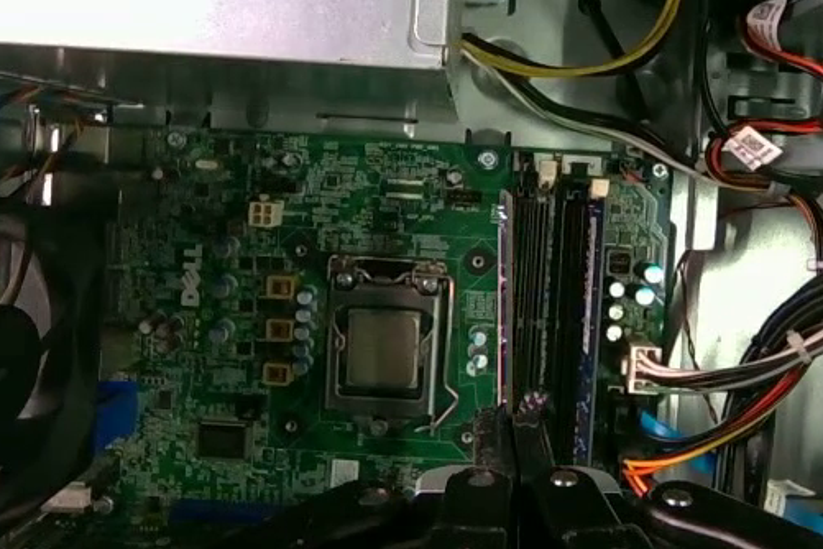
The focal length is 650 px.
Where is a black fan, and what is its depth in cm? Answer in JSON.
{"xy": [20, 347], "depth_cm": 18.6}
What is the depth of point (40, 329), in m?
0.208
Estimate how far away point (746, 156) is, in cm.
21.4
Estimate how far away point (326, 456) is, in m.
0.277
